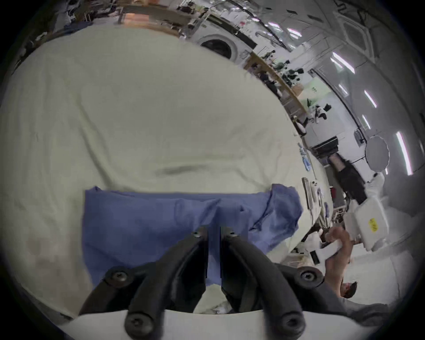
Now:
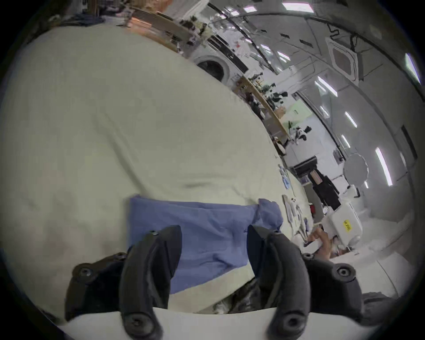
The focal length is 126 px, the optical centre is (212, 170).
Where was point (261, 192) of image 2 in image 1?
[276, 175]
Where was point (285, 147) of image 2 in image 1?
[304, 125]
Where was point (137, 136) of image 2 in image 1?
[110, 121]
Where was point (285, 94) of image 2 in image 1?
[301, 71]
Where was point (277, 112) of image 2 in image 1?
[295, 89]
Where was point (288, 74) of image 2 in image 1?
[302, 51]
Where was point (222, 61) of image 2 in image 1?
[227, 39]
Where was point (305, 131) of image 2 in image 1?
[324, 109]
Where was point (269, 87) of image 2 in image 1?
[283, 65]
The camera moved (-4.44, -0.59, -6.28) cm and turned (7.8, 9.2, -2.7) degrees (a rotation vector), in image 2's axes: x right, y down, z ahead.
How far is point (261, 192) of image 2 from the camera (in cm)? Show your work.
Same point in image 1: (276, 175)
Lens distortion: too large to triangulate
Depth ≈ 43.7 cm
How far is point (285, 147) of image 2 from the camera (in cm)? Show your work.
Same point in image 1: (304, 125)
Lens distortion: too large to triangulate
Depth ≈ 383.7 cm
